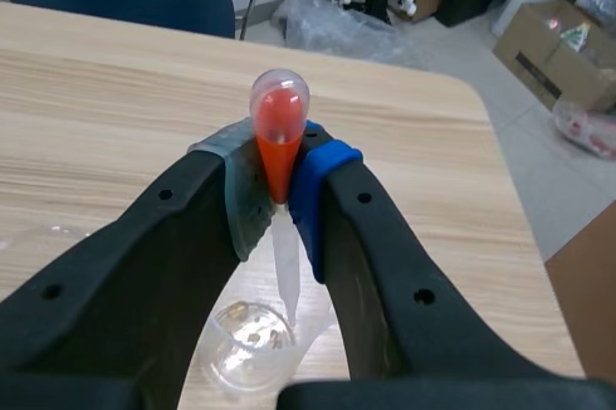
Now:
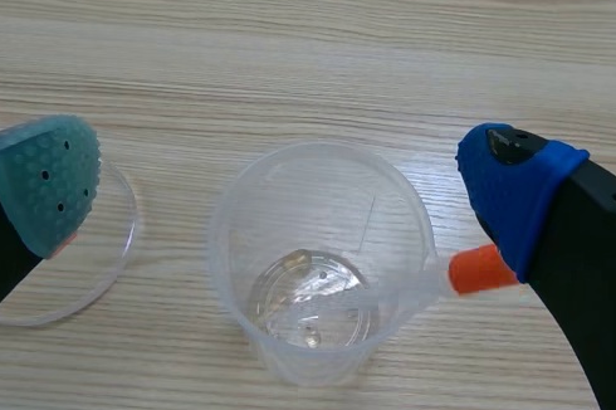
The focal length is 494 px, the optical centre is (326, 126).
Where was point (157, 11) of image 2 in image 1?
[123, 113]
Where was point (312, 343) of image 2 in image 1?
[249, 368]
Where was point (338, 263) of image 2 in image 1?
[268, 311]
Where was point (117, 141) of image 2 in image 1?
[95, 218]
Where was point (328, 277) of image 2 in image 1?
[261, 321]
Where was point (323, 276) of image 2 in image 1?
[257, 320]
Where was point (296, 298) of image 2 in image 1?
[237, 336]
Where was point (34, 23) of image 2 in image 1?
[18, 116]
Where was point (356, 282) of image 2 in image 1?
[280, 324]
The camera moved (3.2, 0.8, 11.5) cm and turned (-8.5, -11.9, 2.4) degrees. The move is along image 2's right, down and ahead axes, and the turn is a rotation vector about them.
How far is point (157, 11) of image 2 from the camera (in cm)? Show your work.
In image 1: (123, 113)
Lens distortion: small
With the camera's turn undone = (123, 113) rotated by (8.5, 11.9, -2.4) degrees = (231, 48)
Disparity in x = 231 - 157 = 74 px
Pixels from centre = 231 - 326 = -95 px
Depth = (focal length * move right - pixels from centre * move ahead) / disparity = (494 * 3.2 - (-95) * 11.5) / 74 = (1580.8 - (-1092.5)) / 74 = 2673.3 / 74 = 36.1 cm
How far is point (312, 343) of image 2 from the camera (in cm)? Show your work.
In image 1: (249, 368)
Lens distortion: small
With the camera's turn undone = (249, 368) rotated by (8.5, 11.9, -2.4) degrees = (362, 282)
Disparity in y = 282 - 343 = -61 px
Pixels from centre = 282 - 126 = 156 px
Depth = (focal length * move down - pixels from centre * move ahead) / disparity = (494 * 0.8 - 156 * 11.5) / (-61) = (395.2 - 1794) / (-61) = -1398.8 / (-61) = 22.9 cm
